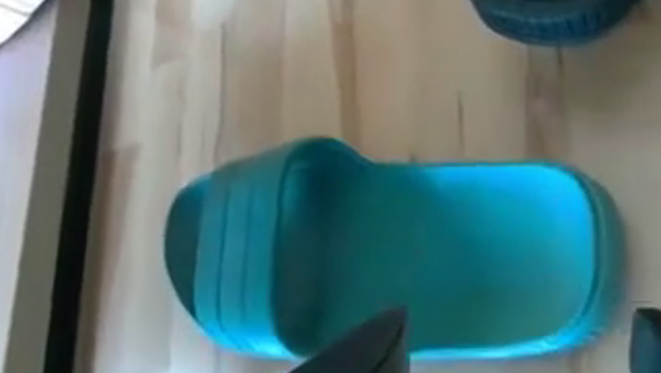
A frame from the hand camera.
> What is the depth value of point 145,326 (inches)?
About 17.6in.
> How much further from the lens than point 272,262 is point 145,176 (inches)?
About 7.1in.
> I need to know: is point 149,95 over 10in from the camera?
Yes.
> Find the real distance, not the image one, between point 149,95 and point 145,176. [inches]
About 2.5in.
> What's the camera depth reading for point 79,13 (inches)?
About 12.3in.
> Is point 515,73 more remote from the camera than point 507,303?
Yes.
